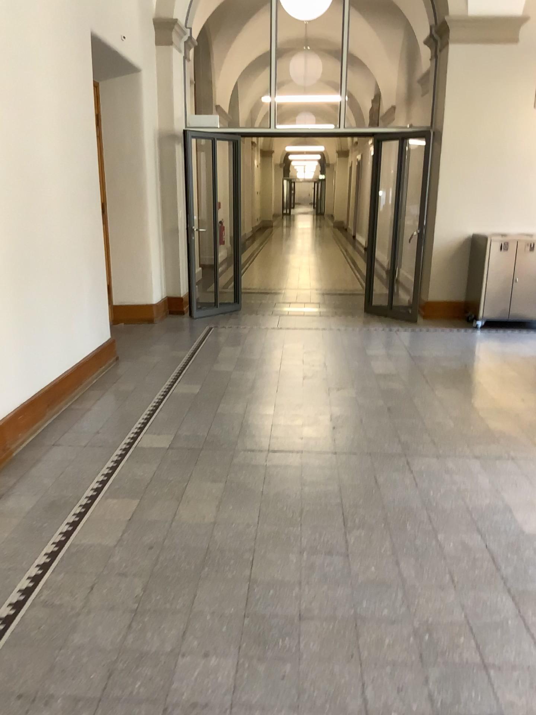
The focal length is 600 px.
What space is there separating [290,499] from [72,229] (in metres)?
2.64

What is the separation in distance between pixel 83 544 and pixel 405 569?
1.36 m

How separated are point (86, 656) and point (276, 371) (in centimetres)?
319

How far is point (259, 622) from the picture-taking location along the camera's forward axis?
212cm

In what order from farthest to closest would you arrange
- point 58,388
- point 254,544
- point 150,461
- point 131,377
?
point 131,377 → point 58,388 → point 150,461 → point 254,544

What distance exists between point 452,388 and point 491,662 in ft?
9.21

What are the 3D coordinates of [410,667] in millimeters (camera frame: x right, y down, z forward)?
(461, 1020, 1915)

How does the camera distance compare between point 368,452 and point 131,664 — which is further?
point 368,452

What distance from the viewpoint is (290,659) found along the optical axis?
195cm

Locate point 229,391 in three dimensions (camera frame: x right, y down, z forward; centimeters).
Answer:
(-29, 31, 452)

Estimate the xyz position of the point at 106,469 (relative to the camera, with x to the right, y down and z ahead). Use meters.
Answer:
(-0.88, 0.65, 3.25)

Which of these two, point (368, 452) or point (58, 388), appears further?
point (58, 388)

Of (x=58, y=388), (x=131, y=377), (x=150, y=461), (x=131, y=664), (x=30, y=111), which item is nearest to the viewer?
(x=131, y=664)

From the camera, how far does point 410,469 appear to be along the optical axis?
3.27m

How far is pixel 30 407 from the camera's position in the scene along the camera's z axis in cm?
371

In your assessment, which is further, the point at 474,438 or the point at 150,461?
the point at 474,438

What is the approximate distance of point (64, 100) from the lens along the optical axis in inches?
165

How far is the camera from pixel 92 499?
294 centimetres

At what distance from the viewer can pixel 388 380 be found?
4754 mm

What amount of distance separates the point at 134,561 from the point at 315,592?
760 mm

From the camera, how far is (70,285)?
4.33 metres

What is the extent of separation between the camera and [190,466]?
331cm

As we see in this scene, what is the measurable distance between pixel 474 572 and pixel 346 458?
1122mm
